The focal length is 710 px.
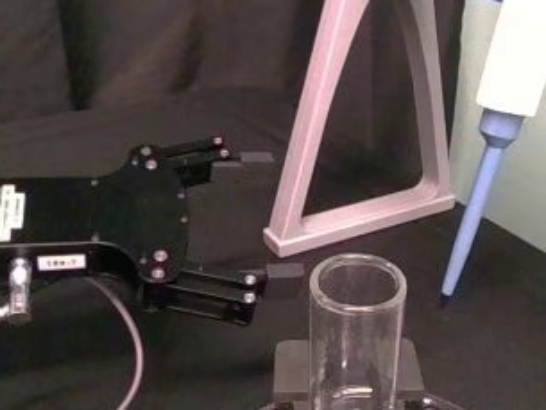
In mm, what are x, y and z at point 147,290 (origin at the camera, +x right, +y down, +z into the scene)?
(-58, 39, 330)

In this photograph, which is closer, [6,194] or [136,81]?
[6,194]

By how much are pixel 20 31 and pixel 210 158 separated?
0.41 meters

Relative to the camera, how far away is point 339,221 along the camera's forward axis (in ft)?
1.81

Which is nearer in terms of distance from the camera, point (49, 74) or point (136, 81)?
point (49, 74)

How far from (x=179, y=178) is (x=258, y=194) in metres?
0.24

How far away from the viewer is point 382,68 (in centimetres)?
93.9

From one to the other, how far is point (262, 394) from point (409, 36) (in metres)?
0.28

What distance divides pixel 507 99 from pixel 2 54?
21.35 inches

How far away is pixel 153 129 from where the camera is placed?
72.4 centimetres

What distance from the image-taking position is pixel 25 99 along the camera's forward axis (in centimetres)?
72.8

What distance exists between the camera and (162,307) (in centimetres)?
34.2

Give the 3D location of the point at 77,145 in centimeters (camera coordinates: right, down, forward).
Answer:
(-19.0, -5.8, 68.8)

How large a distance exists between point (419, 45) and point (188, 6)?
35.0 cm

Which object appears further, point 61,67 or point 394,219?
point 61,67

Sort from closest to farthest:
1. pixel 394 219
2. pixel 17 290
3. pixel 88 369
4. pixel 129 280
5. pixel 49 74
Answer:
pixel 17 290 < pixel 129 280 < pixel 88 369 < pixel 394 219 < pixel 49 74

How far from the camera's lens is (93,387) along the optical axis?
40.2cm

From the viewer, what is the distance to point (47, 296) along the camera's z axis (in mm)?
471

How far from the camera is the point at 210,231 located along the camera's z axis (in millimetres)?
550

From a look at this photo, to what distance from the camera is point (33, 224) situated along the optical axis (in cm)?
32.5

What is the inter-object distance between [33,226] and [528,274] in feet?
1.15

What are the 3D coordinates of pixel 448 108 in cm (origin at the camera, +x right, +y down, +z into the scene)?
(23.7, -13.1, 94.1)

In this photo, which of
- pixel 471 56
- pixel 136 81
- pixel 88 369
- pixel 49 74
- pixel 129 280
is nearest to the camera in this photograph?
pixel 129 280
